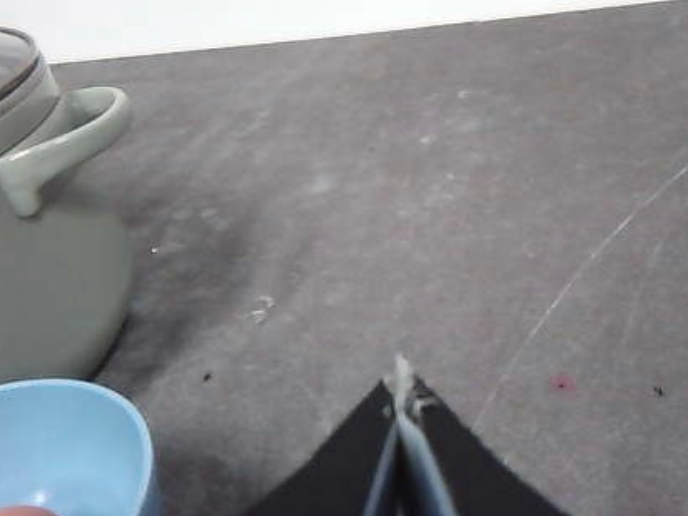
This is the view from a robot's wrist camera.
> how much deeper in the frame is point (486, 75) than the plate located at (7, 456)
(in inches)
13.1 in.
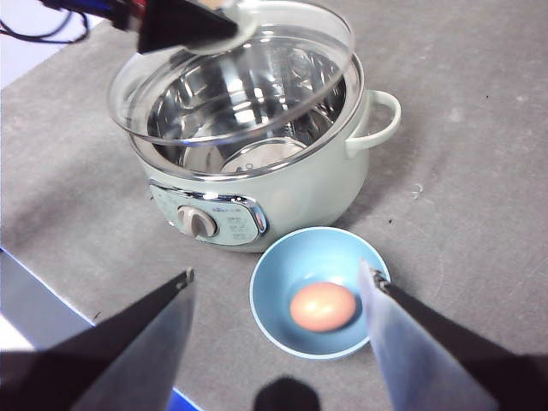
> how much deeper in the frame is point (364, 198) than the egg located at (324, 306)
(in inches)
4.5 in.
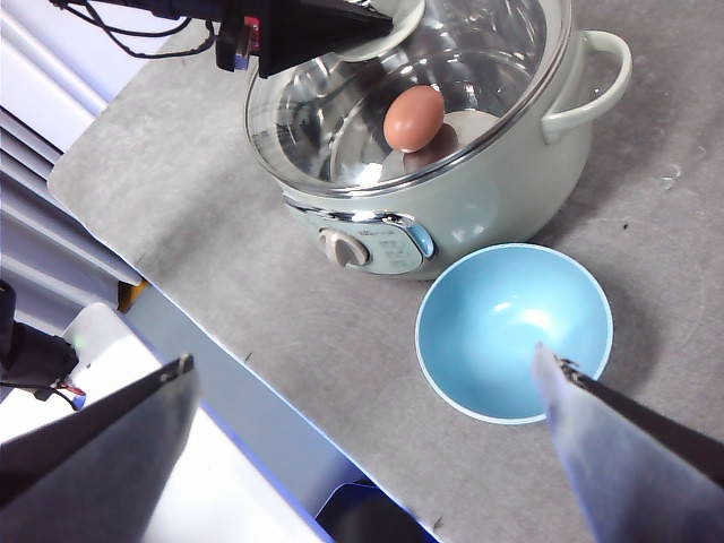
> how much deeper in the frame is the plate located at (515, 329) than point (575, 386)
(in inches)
10.0 in.
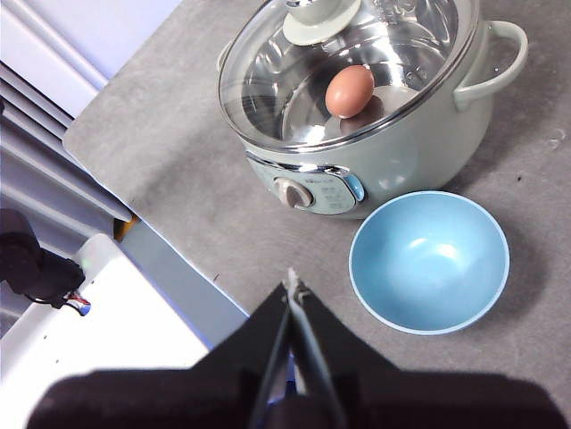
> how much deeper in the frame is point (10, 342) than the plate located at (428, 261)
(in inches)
7.9 in.
